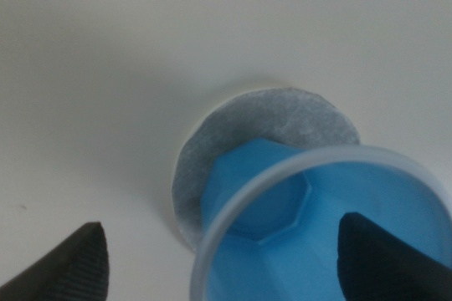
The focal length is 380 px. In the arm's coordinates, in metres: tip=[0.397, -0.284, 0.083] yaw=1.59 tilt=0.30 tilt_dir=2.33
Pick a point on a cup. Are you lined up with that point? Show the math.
Cup: pixel (264, 192)
Where the gripper would land: (199, 206)
Error right in the image ≈ 0.029 m
Error up in the image ≈ 0.003 m
Image right, in the arm's axes = (cos(yaw), sin(yaw)) = (cos(1.59), sin(1.59)) = (-0.019, 1.000)
Image up, in the arm's axes = (-sin(yaw), cos(yaw)) = (-1.000, -0.019)
Move = error right × image right + error up × image up = 0.029 × (-0.019, 1.000) + 0.003 × (-1.000, -0.019) = (-0.004, 0.029) m
Target = tip + move = (0.397, -0.284) + (-0.004, 0.029) = (0.393, -0.255) m
Distance to move = √((-0.004)² + 0.029²) = 0.029 m
Lined up (within 0.02 m)? 0.029 ≥ 0.02, so no
